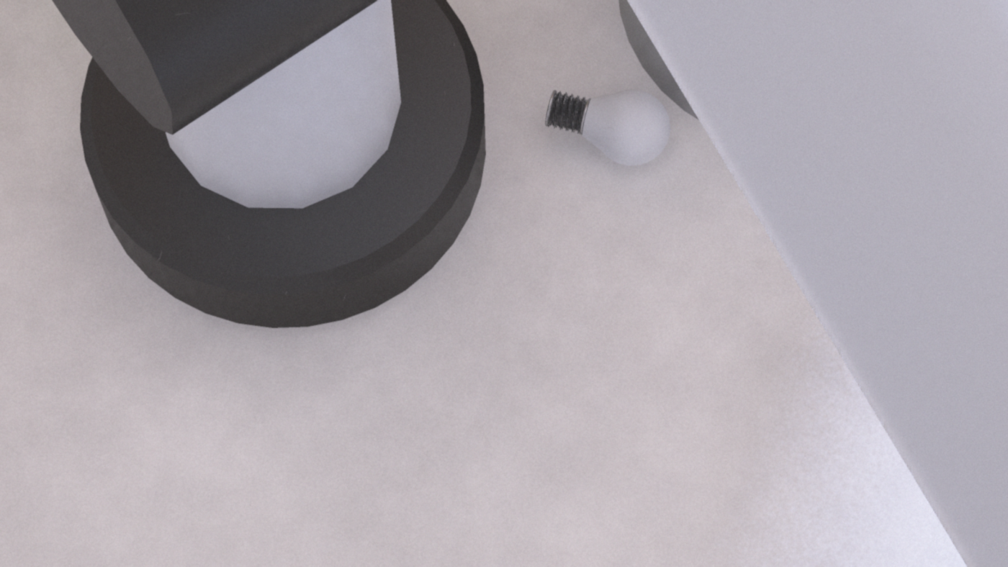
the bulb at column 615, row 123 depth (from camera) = 74.0 centimeters
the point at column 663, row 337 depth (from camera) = 73.7 centimeters
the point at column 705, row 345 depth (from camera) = 73.6 centimeters
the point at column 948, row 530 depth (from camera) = 27.0 centimeters
